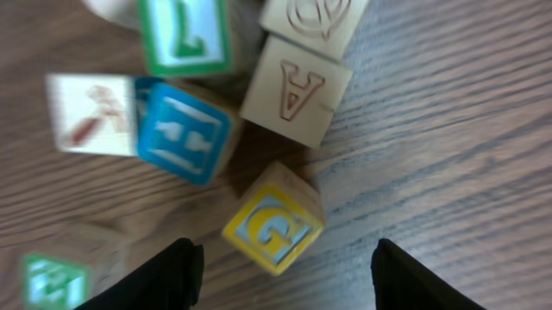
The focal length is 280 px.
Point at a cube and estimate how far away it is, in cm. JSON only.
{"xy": [274, 227], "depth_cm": 10.8}
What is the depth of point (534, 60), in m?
0.111
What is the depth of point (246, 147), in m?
0.133
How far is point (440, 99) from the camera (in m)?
0.118
